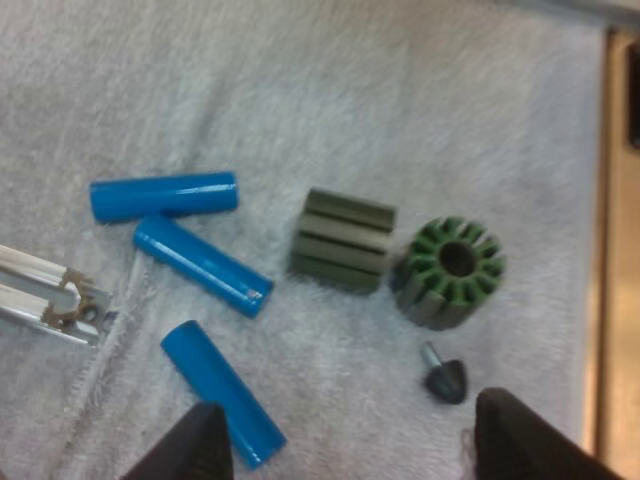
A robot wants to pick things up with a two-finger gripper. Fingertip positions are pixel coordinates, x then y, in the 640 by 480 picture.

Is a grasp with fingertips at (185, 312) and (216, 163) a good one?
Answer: Yes

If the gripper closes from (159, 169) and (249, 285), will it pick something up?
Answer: No

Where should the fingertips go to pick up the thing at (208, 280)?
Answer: [[149, 286], [246, 168]]

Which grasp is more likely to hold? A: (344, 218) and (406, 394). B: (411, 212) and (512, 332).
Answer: B

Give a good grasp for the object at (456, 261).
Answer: [[382, 246], [496, 325]]

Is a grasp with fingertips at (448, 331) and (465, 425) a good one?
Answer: No

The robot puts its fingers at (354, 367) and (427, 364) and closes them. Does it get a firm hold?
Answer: No

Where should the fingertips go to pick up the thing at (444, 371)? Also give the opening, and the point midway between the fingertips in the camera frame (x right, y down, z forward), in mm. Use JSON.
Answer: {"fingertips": [[406, 382], [478, 376]], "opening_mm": 33, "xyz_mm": [49, 57, 268]}

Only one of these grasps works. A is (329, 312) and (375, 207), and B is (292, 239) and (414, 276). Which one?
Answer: A

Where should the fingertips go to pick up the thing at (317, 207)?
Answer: [[329, 326], [347, 187]]

